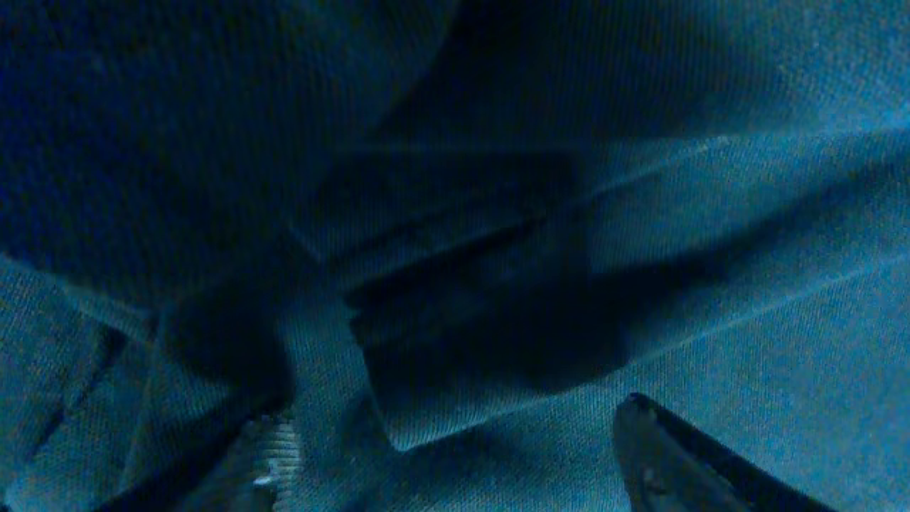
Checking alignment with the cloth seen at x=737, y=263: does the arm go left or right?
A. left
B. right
B
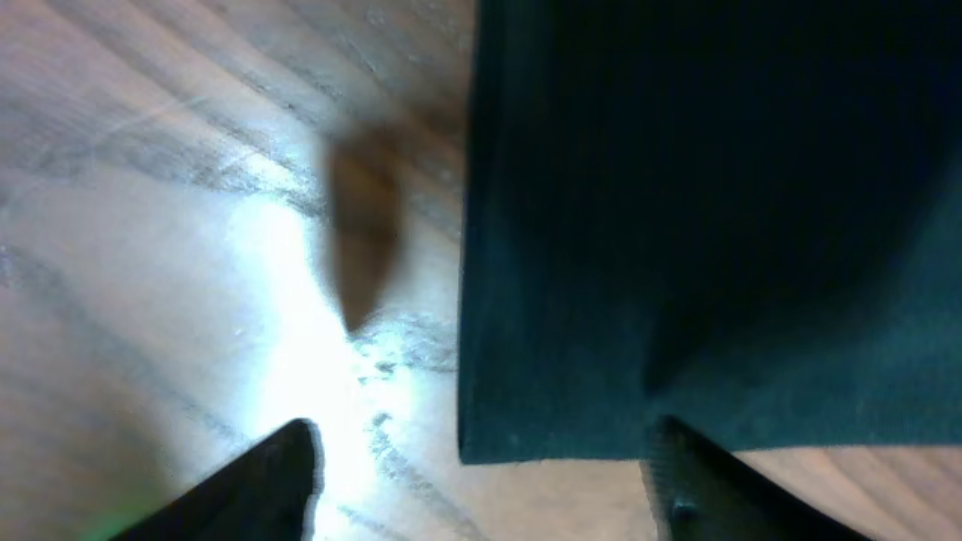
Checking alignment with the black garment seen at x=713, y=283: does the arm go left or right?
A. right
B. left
A
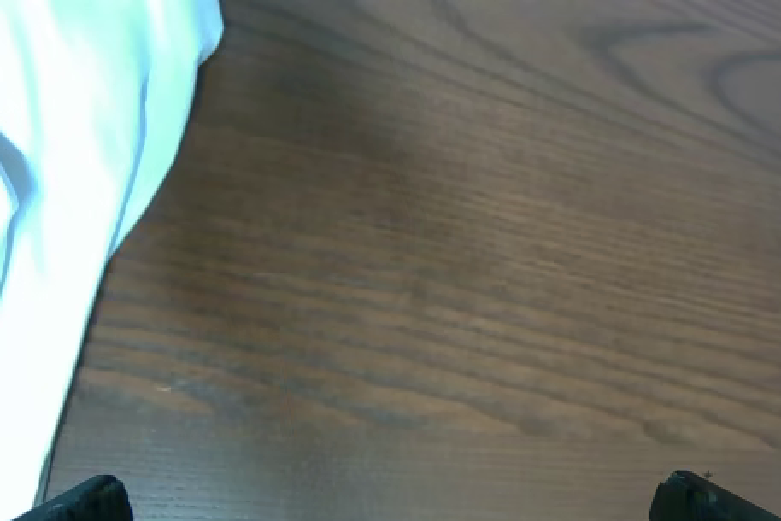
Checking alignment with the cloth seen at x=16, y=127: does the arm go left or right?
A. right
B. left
B
